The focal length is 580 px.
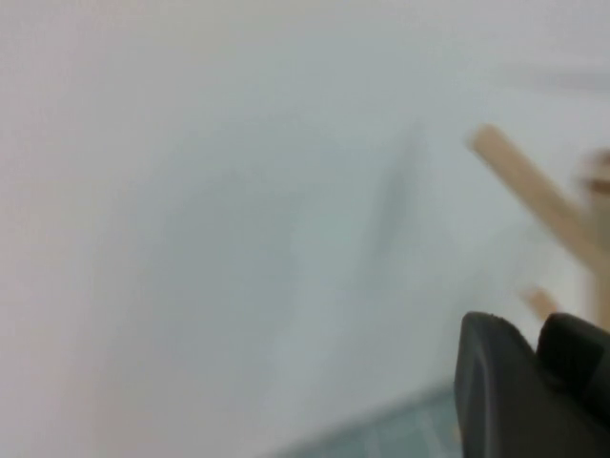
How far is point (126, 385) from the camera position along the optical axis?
0.35 metres

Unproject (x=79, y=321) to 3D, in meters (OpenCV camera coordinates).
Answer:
(-0.121, 0.046, 0.309)

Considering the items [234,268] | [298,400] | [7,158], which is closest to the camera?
[7,158]

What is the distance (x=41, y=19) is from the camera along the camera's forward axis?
210mm

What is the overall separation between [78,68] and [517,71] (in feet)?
0.69

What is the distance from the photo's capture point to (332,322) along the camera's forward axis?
38.7 cm

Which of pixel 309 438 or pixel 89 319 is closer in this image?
pixel 89 319

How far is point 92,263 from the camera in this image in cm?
28.7

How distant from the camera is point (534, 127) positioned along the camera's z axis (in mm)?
330

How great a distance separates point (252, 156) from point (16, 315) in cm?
14.2

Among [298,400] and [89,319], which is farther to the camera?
[298,400]

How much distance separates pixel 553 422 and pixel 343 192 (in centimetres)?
24.2

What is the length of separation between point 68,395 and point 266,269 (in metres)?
0.14

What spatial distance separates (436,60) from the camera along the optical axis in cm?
27.6

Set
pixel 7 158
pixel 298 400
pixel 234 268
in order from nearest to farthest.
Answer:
1. pixel 7 158
2. pixel 234 268
3. pixel 298 400

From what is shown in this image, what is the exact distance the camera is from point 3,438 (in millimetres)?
339

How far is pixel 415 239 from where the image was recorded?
0.36 metres

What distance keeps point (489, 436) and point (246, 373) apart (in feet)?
1.10

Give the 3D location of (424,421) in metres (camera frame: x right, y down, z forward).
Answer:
(0.102, 0.163, 0.509)

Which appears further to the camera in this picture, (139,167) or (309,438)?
(309,438)

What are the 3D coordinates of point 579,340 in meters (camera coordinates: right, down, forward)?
(0.048, 0.018, 0.102)

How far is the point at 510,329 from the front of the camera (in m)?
0.10

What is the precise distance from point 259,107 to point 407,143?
0.280 ft
